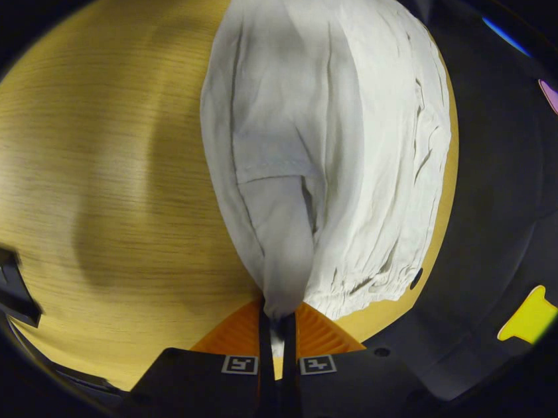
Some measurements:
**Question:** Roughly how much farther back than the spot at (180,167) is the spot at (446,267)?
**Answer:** 0.285 metres

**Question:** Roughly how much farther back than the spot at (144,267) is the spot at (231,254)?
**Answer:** 0.026 metres

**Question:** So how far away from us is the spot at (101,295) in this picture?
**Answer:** 0.080 metres

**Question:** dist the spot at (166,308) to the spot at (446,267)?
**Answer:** 0.555 metres

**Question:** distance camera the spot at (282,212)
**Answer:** 0.115 metres

